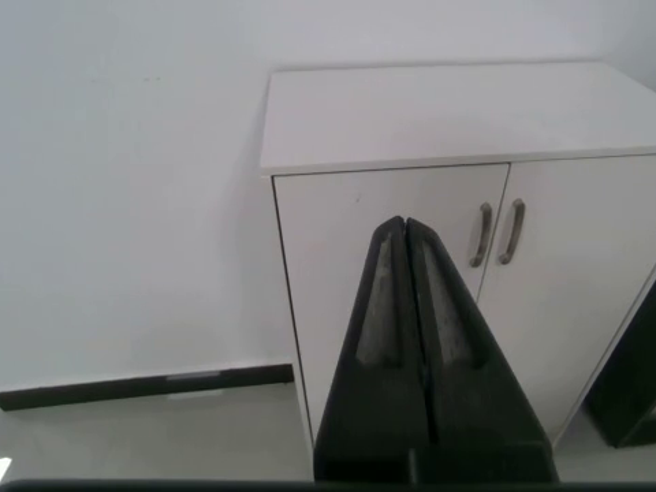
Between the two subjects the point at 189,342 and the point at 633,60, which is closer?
the point at 633,60

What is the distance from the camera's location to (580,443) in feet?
3.282

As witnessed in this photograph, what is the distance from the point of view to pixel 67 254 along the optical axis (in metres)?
0.872

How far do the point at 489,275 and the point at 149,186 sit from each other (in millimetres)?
576

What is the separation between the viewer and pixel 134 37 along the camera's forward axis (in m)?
0.639

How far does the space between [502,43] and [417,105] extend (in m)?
0.216

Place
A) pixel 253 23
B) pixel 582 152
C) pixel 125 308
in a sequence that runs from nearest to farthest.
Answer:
pixel 582 152 → pixel 253 23 → pixel 125 308

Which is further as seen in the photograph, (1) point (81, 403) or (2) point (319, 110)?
(1) point (81, 403)

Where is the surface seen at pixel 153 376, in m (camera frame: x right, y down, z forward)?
(-0.422, 0.320, 1.125)

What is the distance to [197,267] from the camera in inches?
35.81

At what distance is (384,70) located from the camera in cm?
67.5

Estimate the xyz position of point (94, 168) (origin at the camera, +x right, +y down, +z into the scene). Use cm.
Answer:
(-37.7, -12.6, 76.3)

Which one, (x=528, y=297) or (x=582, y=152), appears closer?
(x=582, y=152)

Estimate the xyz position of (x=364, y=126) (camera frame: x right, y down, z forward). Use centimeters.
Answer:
(4.5, -14.3, 53.3)

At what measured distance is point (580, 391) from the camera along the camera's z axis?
818mm

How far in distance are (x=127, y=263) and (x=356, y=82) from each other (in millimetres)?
560

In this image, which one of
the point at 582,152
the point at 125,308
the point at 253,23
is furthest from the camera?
the point at 125,308

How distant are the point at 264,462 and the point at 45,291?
58.5 centimetres

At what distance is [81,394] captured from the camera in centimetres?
114.1

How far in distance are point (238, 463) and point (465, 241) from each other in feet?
2.577

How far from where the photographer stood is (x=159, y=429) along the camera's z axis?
43.13 inches

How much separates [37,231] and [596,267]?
0.930 metres

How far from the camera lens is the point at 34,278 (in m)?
0.904
